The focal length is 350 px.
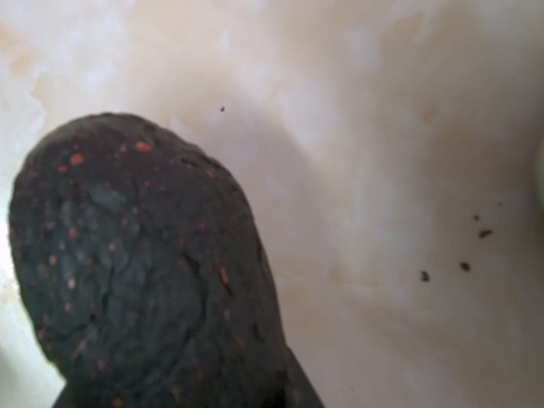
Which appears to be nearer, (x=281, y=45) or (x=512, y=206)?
(x=281, y=45)

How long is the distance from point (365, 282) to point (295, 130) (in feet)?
0.192

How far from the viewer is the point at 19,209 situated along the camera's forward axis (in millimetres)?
61

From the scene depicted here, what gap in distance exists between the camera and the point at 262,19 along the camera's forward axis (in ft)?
0.438

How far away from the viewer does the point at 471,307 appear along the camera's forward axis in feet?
0.504

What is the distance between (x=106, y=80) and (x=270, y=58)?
64 millimetres

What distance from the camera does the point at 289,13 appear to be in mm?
136

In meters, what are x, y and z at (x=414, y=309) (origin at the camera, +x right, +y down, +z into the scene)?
(0.049, 0.035, 0.149)

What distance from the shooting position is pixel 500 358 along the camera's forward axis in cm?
15.6

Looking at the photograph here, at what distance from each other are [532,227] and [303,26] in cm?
11.0

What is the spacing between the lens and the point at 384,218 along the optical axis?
14.6 centimetres

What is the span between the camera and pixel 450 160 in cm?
15.1

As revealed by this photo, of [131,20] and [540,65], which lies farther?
[540,65]

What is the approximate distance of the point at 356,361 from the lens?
5.68 inches

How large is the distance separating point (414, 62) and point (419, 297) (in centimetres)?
8.3

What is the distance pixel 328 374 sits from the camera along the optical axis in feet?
0.466

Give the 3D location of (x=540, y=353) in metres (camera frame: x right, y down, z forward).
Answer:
(0.093, 0.049, 0.160)

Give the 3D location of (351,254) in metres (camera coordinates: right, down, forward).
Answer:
(0.027, 0.017, 0.143)

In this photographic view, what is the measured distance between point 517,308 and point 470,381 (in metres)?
0.031

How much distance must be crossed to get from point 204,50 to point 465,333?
137 mm

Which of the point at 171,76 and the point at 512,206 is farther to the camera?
the point at 512,206
